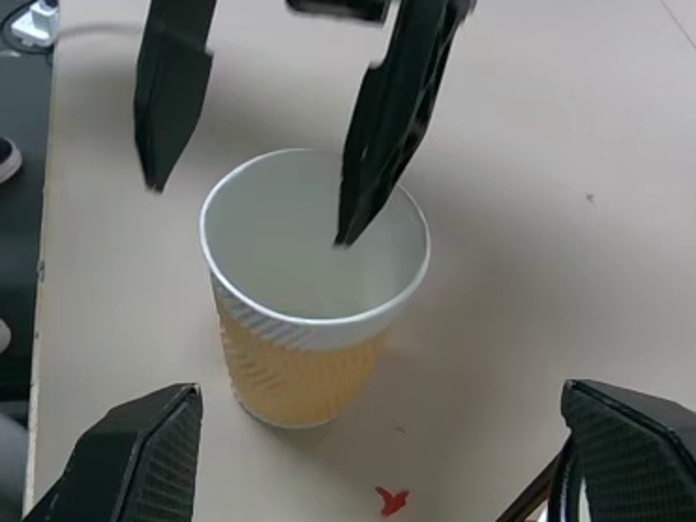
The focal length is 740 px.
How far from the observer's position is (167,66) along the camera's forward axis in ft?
0.811

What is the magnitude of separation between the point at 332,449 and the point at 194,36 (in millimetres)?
158

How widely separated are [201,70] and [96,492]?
217 millimetres

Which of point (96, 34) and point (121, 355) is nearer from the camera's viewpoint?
point (121, 355)

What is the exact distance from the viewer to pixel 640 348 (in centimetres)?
33.2

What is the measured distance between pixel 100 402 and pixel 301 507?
0.291 ft

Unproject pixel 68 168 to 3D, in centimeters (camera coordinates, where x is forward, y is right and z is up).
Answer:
(35.6, -13.5, 4.5)

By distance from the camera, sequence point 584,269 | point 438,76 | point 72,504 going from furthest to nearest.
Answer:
point 584,269, point 438,76, point 72,504

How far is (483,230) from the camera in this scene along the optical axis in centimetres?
36.5

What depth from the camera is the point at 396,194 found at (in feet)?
0.780

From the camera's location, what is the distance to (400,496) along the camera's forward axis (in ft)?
0.895

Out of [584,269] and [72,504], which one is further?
[584,269]

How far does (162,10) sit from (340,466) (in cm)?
17.2

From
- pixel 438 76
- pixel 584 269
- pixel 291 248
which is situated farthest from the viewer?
pixel 584 269

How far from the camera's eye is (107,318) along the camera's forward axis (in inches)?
12.05

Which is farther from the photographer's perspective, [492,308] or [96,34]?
[96,34]

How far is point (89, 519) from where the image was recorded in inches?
2.57

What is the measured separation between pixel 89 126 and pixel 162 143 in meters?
0.143

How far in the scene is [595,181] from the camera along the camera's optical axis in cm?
40.1

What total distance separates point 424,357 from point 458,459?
4.7 cm

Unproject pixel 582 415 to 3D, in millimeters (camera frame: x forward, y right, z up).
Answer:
(102, 32, -21)

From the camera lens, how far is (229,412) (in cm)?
28.7

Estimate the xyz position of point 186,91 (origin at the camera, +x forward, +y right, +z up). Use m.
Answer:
(0.259, -0.056, 0.058)
